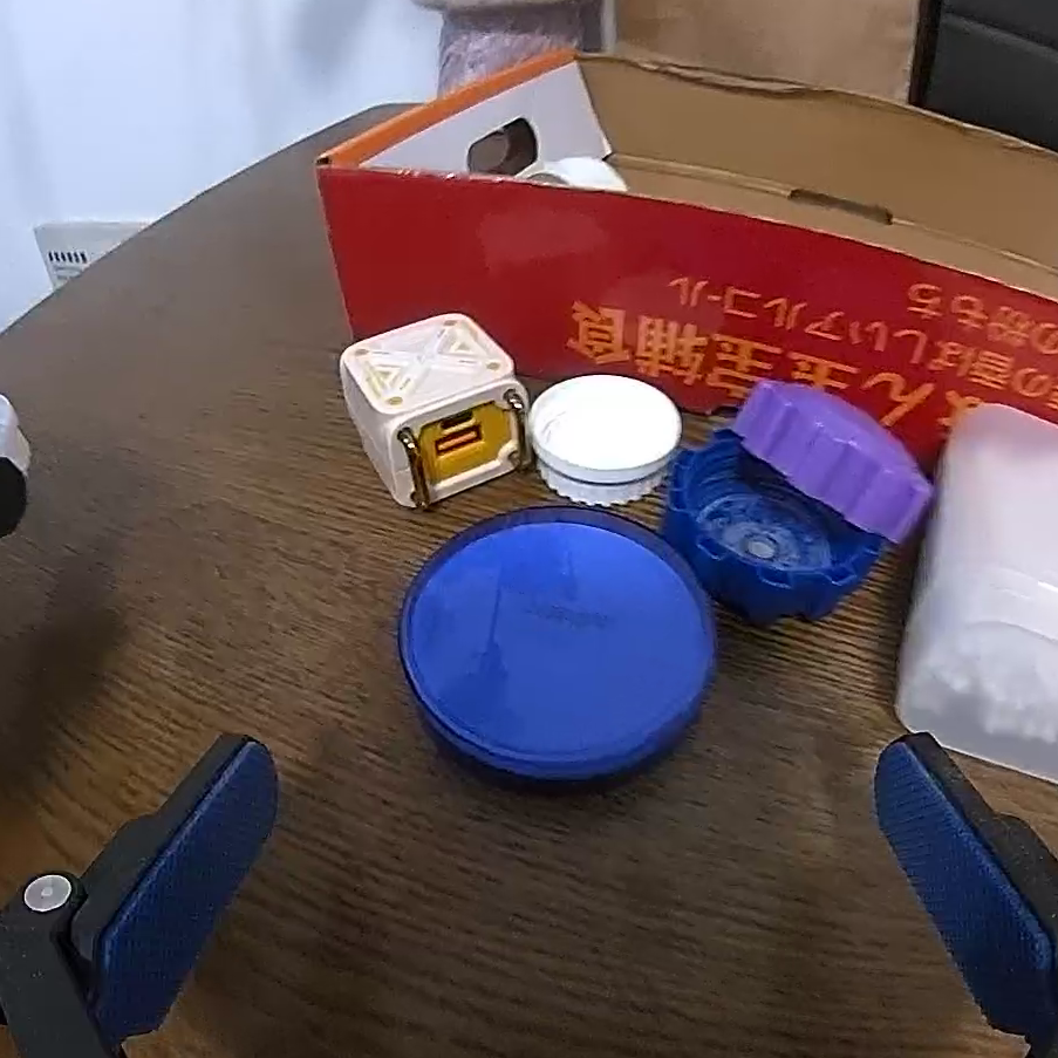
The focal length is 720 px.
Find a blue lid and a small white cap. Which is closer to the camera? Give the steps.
Blue lid: at (559, 639), depth ≈ 14.4 cm
Small white cap: at (603, 437), depth ≈ 18.7 cm
Compare the depths: 14.4 < 18.7
Closer: blue lid
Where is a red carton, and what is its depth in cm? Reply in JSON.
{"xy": [896, 258], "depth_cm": 15.4}
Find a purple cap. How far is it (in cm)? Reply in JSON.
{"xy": [832, 448], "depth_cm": 15.0}
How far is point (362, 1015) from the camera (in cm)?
10.3
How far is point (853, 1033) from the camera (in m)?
0.100
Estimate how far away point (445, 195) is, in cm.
18.7
